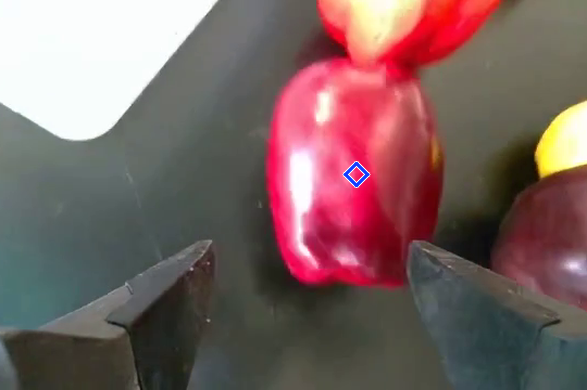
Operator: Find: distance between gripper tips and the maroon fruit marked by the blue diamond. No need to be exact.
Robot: Around 3 cm.
